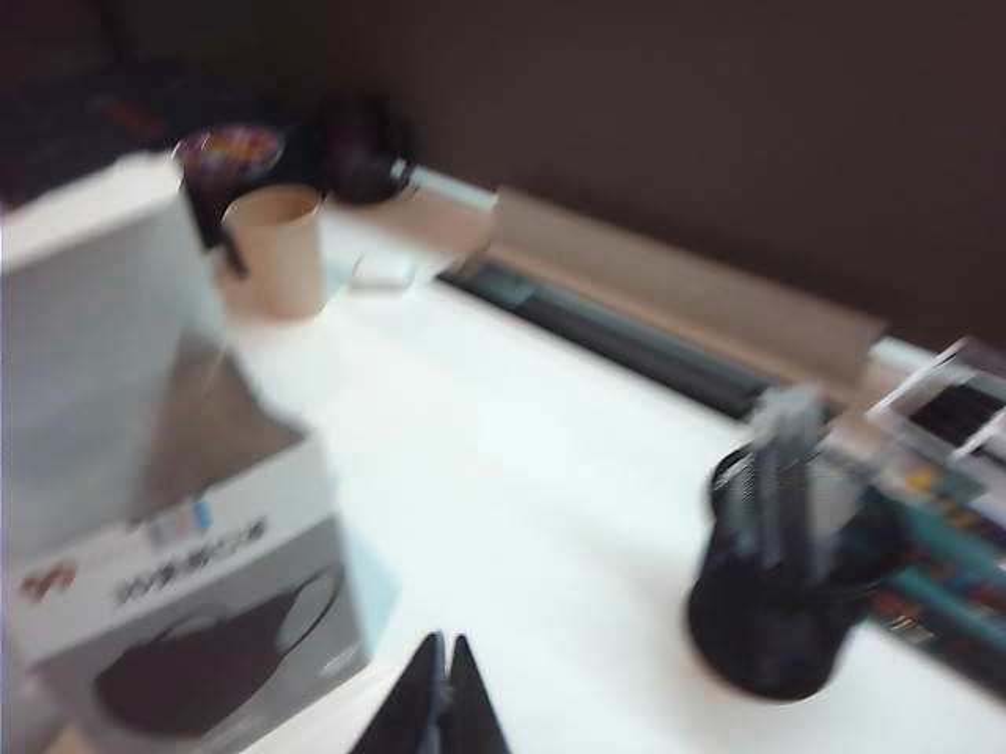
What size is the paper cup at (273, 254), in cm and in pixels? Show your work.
Physical size: about 10.6 cm
Edges: (271, 187), (276, 313)
Size in the image = sqrt((276 - 271)^2 + (313 - 187)^2) = 126 px
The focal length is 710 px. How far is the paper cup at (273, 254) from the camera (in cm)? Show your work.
Depth = focal length * physical size / size in the image = 710 * 10.6 / 126 = 59.7 cm
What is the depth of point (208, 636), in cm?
29.3
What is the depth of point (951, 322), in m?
0.506
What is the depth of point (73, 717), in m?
0.281
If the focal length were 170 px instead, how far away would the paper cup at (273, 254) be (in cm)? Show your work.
Depth = focal length * physical size / size in the image = 170 * 10.6 / 126 = 14.3 cm
